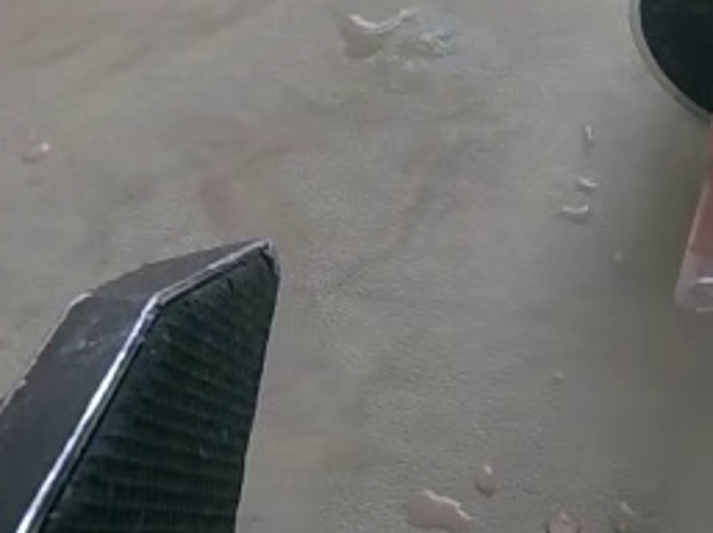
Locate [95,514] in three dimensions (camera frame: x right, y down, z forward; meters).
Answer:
(-0.015, 0.015, 0.069)

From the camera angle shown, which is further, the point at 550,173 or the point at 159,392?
the point at 550,173

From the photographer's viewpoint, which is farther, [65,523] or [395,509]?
[395,509]

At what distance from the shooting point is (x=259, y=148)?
14.7 cm

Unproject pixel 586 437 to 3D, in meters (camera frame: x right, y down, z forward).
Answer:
(0.025, 0.018, 0.115)

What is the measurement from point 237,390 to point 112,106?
0.075 meters

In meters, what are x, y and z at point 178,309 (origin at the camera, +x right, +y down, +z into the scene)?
(-0.012, 0.003, 0.081)

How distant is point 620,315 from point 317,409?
0.116ft

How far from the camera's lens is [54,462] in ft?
0.220

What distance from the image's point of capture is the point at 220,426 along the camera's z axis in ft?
0.287

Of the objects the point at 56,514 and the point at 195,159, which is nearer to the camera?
the point at 56,514

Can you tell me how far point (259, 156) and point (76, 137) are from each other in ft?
0.085

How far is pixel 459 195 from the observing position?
0.137 meters

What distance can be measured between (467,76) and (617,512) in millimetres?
65

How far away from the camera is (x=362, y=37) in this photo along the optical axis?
15.6 cm

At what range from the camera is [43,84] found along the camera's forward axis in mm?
160

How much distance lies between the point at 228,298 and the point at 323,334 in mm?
39

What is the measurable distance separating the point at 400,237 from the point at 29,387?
0.221ft

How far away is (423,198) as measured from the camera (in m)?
0.137

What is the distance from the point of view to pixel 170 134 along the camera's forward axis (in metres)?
0.151

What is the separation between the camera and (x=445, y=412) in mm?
120
